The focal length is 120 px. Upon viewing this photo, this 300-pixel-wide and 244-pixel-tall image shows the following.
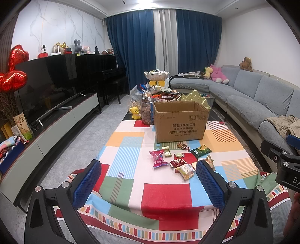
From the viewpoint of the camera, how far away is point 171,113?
0.45 m

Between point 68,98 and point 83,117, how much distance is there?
41.0 cm

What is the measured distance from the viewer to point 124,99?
2.56 meters

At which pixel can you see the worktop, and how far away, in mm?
(165,195), 308 mm

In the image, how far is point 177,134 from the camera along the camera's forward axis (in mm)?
500

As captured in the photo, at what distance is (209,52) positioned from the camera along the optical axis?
2167 mm

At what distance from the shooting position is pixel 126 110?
6.476ft

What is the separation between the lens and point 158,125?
476 mm

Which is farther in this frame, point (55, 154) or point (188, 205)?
point (55, 154)

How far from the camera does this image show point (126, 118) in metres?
0.78

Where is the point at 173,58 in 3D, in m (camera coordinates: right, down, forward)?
(0.621, -1.711, 2.453)

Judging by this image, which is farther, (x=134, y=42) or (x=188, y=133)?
(x=134, y=42)

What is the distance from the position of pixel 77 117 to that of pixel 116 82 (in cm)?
113.7

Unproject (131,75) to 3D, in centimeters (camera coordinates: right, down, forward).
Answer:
(-43.0, -131.5, 269.1)

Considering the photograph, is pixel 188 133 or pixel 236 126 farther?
pixel 236 126

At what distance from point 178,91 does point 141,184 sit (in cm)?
200.3

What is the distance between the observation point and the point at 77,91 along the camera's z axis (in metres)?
1.58

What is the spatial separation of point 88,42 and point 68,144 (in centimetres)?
214.3
